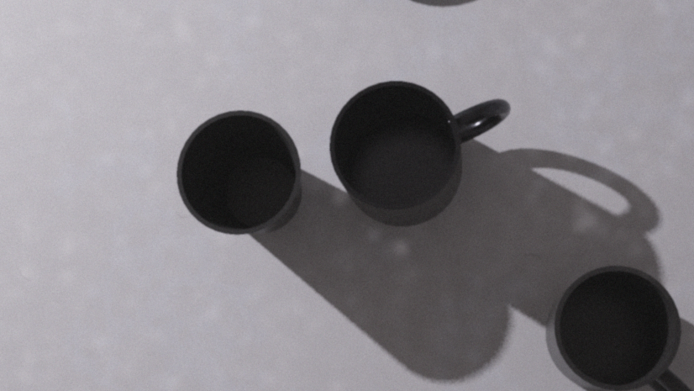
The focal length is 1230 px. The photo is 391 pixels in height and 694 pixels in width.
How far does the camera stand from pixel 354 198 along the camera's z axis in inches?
29.68

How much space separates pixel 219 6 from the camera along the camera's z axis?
84.0 centimetres

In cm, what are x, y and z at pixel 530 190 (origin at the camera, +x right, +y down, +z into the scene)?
(11.9, -0.3, 79.8)

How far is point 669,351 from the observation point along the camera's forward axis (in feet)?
2.273

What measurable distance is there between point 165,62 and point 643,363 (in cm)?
37.1

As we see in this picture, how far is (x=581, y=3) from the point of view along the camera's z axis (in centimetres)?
81.3

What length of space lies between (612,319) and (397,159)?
6.73 inches

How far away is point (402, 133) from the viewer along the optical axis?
0.808m

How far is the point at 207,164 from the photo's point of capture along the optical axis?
2.542ft

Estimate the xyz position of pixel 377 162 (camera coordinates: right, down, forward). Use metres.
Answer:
(0.020, -0.021, 0.807)

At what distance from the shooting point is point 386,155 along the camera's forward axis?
0.807 meters

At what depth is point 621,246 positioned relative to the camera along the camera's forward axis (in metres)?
0.786

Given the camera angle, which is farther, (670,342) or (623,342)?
(623,342)

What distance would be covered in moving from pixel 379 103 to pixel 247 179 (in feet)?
0.346

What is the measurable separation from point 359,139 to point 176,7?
0.158m

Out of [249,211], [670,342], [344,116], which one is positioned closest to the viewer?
[670,342]

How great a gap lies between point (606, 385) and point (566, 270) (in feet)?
0.388

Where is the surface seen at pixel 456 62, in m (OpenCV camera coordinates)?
(0.073, -0.088, 0.816)

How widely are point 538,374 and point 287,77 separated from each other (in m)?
0.255

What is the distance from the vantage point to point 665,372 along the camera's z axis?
0.694 meters

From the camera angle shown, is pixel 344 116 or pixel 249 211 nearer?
pixel 344 116

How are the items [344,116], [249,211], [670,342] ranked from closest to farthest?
1. [670,342]
2. [344,116]
3. [249,211]
